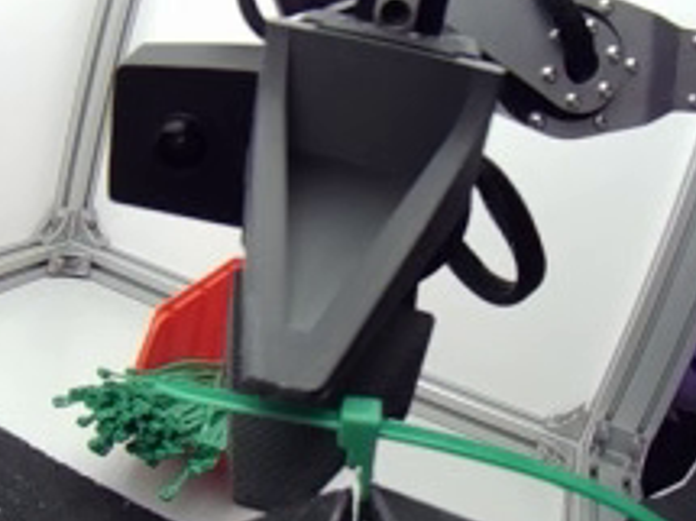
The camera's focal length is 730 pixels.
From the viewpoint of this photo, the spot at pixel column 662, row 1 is 69.3cm away.
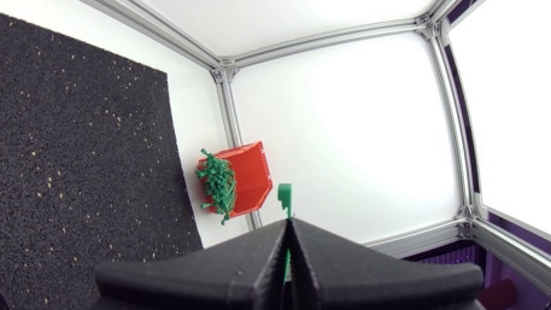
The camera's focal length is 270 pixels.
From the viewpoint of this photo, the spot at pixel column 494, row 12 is 44.4cm away.
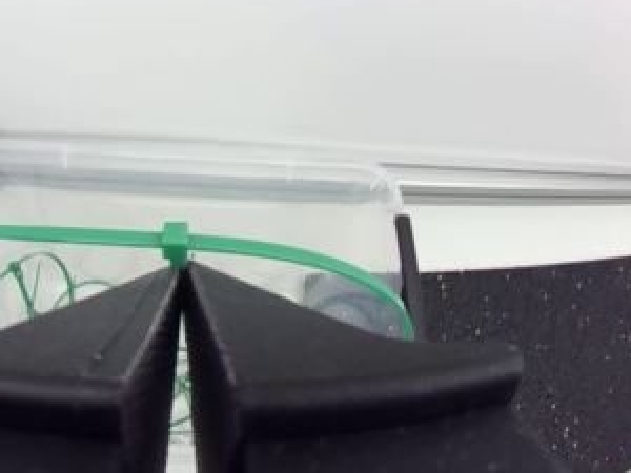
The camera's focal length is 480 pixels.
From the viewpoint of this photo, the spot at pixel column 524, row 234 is 54.6cm away.
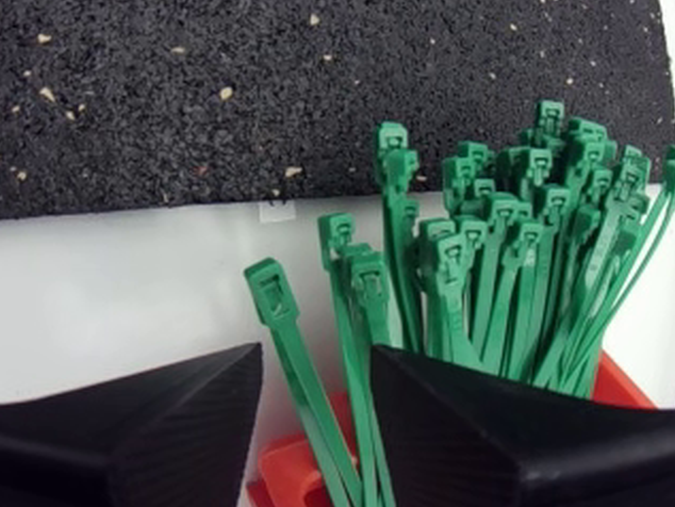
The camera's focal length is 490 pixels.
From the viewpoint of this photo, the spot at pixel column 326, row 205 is 19.2cm away.
